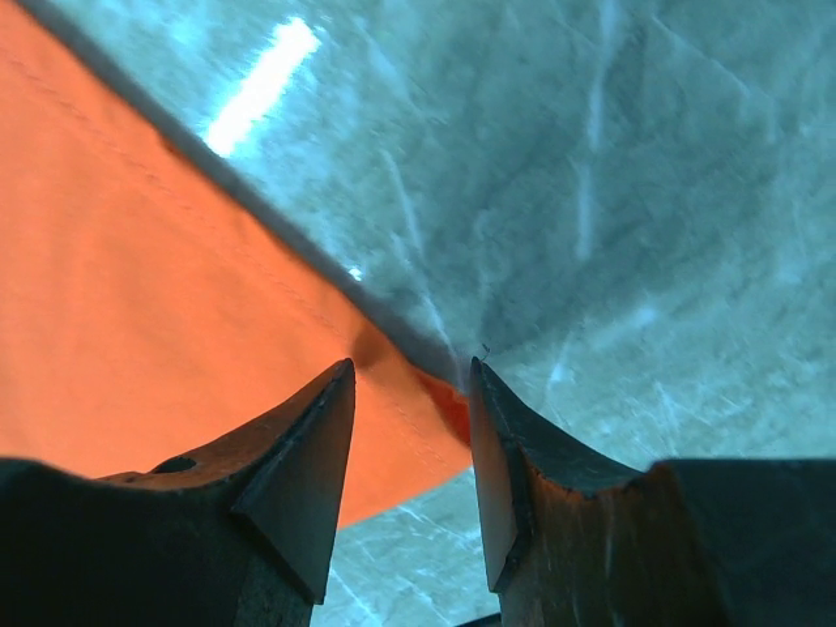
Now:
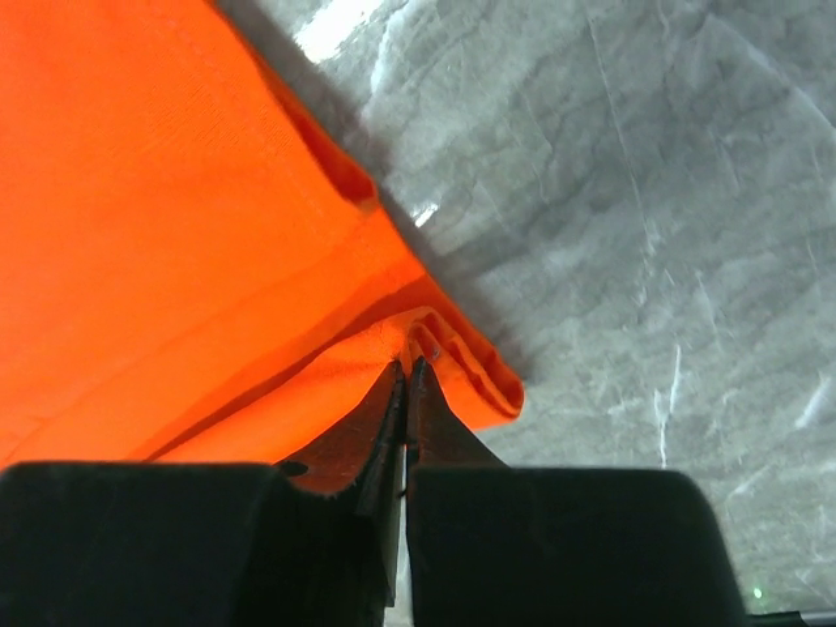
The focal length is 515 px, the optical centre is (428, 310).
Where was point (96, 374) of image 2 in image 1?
out of view
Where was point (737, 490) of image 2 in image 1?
[554, 377]
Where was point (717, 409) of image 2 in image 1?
[477, 249]
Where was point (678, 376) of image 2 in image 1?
[408, 204]
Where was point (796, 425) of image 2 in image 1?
[579, 256]
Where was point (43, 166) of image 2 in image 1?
out of view
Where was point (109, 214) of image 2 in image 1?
out of view
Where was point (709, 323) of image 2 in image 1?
[408, 105]
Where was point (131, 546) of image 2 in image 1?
on the gripper
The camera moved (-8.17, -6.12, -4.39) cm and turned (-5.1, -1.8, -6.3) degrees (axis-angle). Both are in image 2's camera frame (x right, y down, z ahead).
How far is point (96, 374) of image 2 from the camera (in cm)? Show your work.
Match in image 1: out of view, so can't triangulate
Estimated depth ≈ 22.9 cm
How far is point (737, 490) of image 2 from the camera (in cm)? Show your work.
Match in image 1: (554, 377)
Lens distortion: small
With the camera's turn undone = (554, 377) rotated by (5.1, 1.8, 6.3) degrees = (564, 345)
Parallax in x = 564 − 737 = -173 px
Pixels from centre = 564 − 428 = 136 px
Depth = (focal length × move right − pixels from centre × move ahead) ÷ parallax = (515 × (-8.17) − 136 × (-4.39)) ÷ (-173) = (-4207.55 − (-597.04)) ÷ (-173) = -3610.51 ÷ (-173) = 20.9 cm
